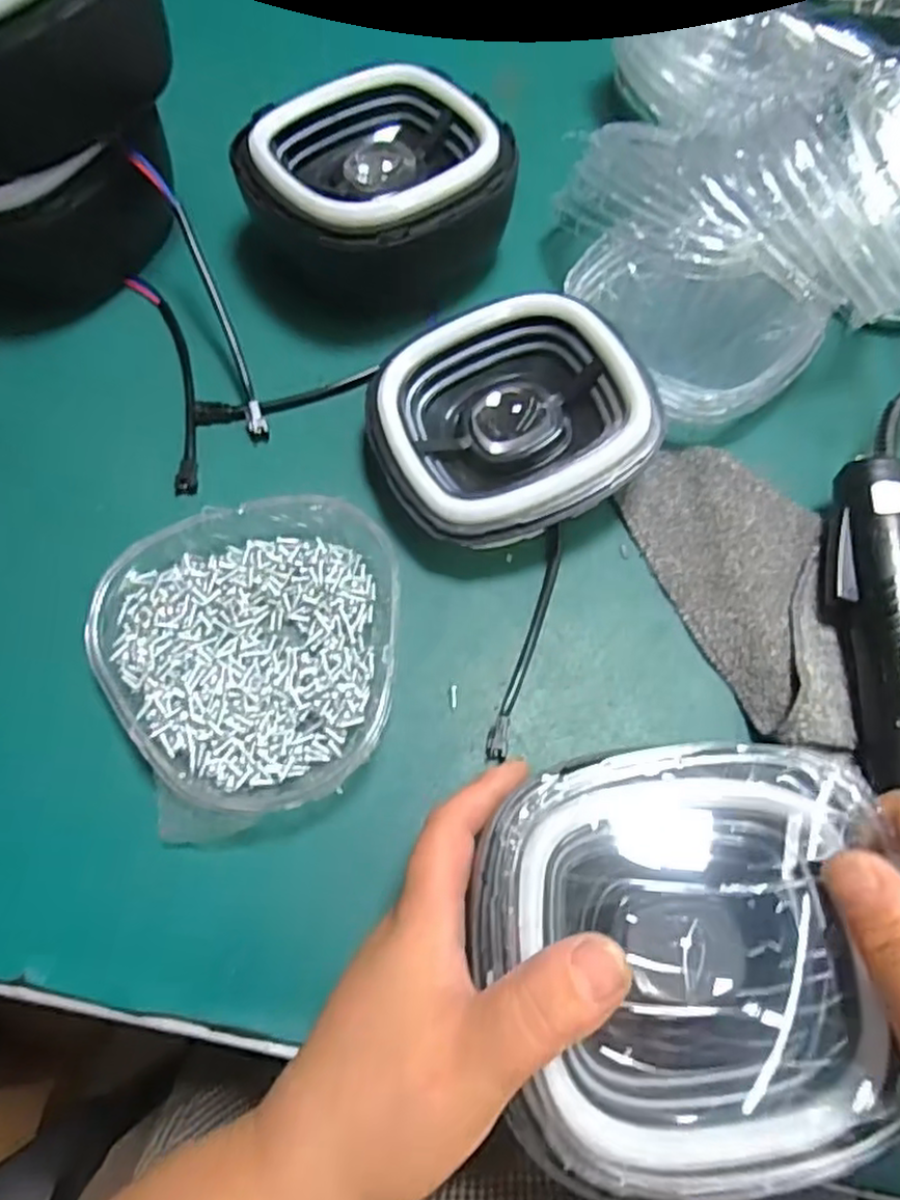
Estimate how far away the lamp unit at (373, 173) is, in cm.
43.1
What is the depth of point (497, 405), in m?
0.355
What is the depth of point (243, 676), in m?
0.326
